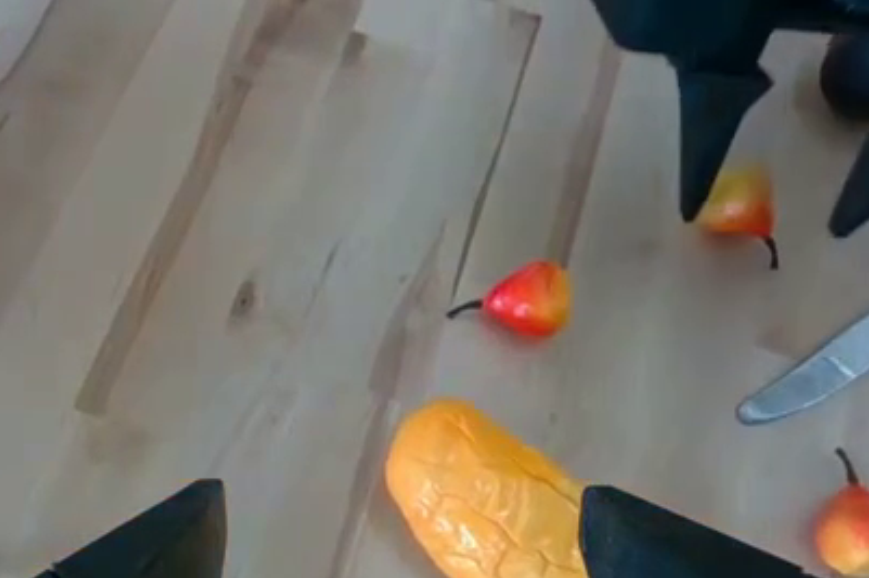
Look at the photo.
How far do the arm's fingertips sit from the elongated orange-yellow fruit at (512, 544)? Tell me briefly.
approx 5.0 inches
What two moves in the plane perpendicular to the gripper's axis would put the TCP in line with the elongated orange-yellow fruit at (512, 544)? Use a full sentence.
The gripper should go 1.7 inches to the right and 2.7 inches down.
